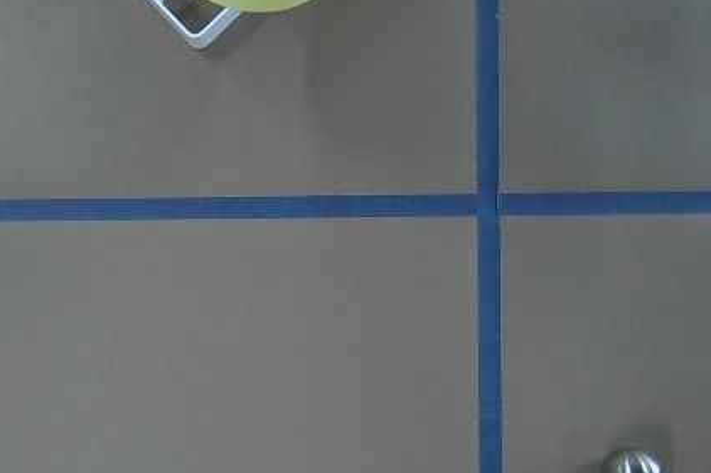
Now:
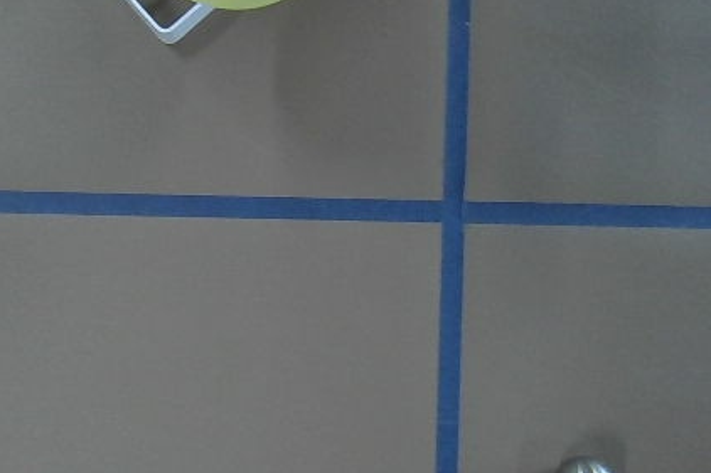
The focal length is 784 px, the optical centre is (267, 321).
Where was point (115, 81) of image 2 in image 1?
[148, 88]
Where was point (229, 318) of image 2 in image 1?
[267, 318]
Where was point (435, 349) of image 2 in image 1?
[474, 342]
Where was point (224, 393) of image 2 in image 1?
[264, 391]
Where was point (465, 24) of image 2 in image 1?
[495, 16]
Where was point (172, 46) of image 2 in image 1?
[202, 51]
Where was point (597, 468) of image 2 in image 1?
[643, 459]
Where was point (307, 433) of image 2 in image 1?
[348, 429]
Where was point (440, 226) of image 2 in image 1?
[476, 219]
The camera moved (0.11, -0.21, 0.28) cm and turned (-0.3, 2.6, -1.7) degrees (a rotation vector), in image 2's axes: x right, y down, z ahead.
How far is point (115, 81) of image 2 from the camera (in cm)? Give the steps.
Match in image 1: (148, 88)
Lens distortion: small
Without the rotation = (148, 88) rotated by (0.3, -2.6, 1.7) degrees = (118, 78)
Parallax in x = 118 - 115 = 3 px, too small to triangulate
Estimated depth: about 34.8 cm
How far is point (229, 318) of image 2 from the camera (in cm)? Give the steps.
Match in image 1: (267, 318)
Lens distortion: small
Without the rotation = (267, 318) rotated by (0.3, -2.6, 1.7) degrees = (232, 313)
Parallax in y = 313 - 318 = -5 px, too small to triangulate
Estimated depth: about 34.7 cm
